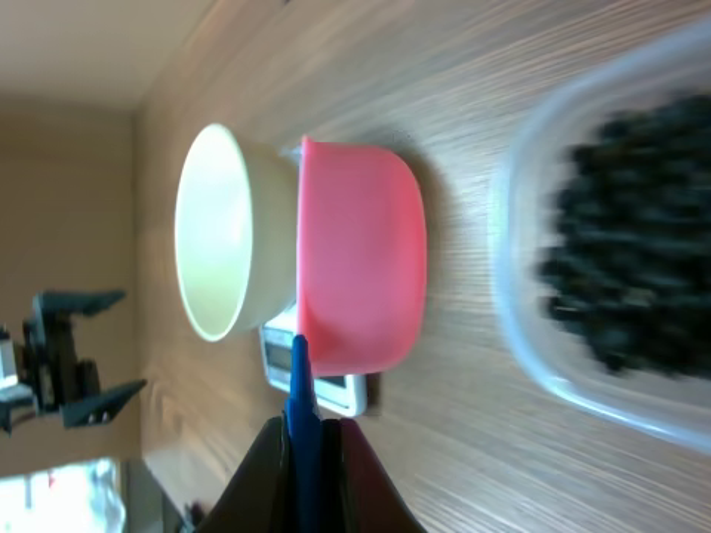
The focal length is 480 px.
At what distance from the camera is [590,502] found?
0.243 m

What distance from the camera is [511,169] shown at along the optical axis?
0.620 feet

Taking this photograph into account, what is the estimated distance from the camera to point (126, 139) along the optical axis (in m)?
1.027

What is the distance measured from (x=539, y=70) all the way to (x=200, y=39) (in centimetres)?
56.6

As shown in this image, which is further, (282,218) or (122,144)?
(122,144)

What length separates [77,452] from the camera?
999 millimetres

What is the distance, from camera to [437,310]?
0.319 metres

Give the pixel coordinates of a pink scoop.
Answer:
(357,252)

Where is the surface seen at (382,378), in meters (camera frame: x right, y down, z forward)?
(0.020, 0.084, 0.366)

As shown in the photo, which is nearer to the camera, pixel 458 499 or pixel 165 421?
pixel 458 499

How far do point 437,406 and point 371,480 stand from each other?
26.6cm

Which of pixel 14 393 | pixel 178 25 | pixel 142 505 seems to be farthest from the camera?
pixel 142 505

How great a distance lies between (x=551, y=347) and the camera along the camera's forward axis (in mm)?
185

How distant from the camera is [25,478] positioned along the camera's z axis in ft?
3.123

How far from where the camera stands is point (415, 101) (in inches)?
13.04

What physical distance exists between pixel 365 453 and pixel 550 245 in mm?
147

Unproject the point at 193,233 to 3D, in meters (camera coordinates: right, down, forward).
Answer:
(-0.153, -0.032, 0.442)

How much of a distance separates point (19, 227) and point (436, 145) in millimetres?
942
